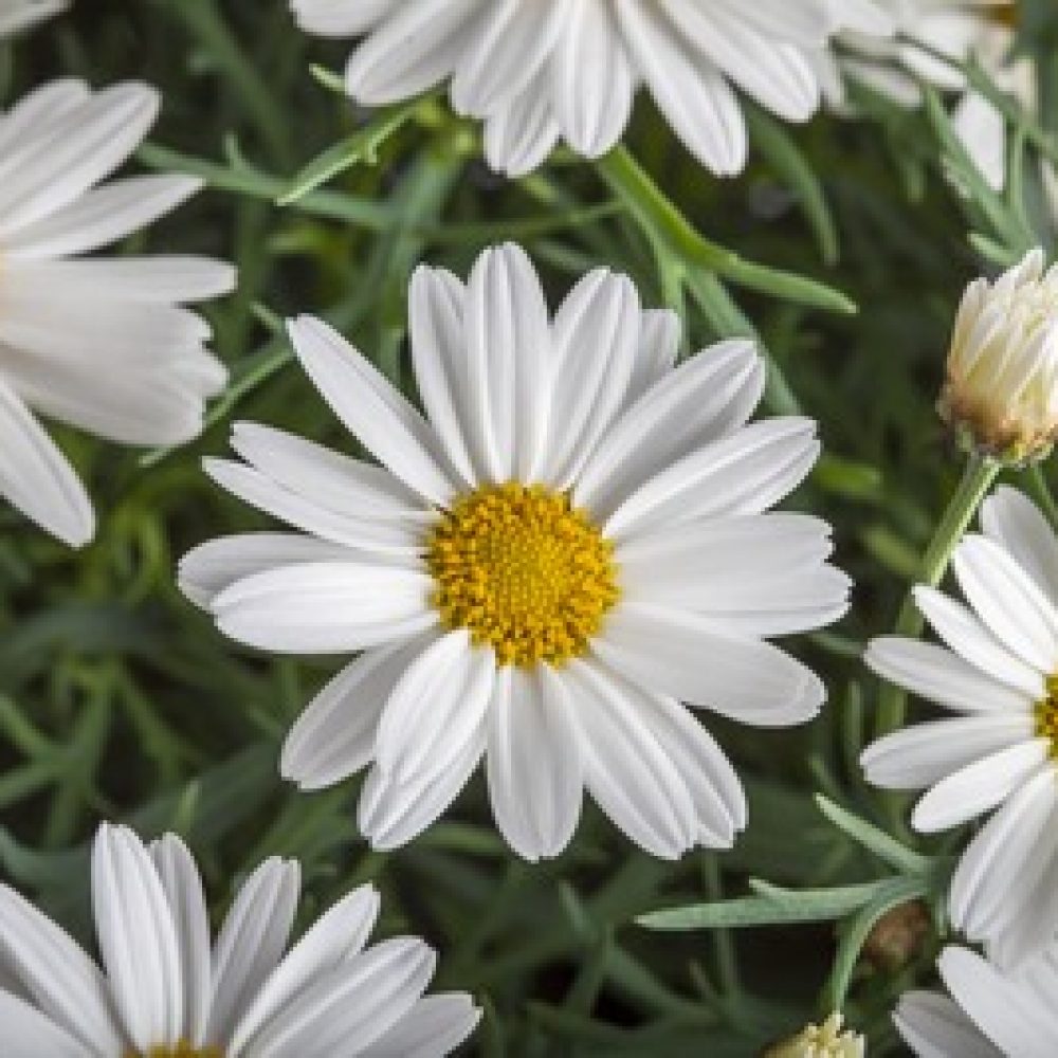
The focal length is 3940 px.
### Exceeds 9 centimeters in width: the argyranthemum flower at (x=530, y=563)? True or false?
False

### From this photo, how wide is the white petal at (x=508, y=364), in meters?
0.006 meters

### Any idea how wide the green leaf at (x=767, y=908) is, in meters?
0.003 meters

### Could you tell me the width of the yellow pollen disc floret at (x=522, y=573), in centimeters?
1.4 centimeters

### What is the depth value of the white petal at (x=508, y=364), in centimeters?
29.0 centimeters

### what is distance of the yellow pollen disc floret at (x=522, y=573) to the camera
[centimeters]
29.3 centimeters

